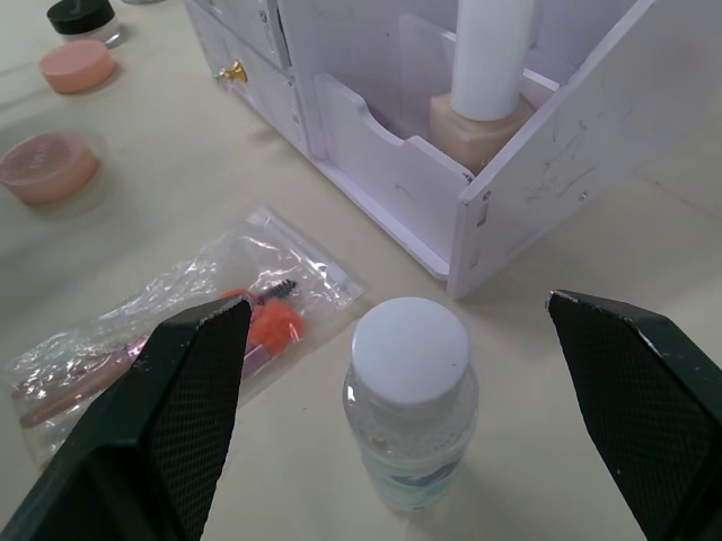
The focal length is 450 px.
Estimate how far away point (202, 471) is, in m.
0.07
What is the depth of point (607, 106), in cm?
16.2
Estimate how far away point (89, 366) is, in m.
0.20
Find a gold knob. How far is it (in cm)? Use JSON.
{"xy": [237, 72], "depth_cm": 27.4}
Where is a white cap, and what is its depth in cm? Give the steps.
Pixel: (412, 348)
Endpoints: (352, 352), (469, 352)
Size in pixels = 469 - 352 = 117 px
Actual size ≈ 2.2 cm
Distance from the camera = focal length * actual size / size in pixels = 450 * 2.2 / 117 = 8.5 cm
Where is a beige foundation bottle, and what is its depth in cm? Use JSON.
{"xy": [475, 118], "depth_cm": 15.8}
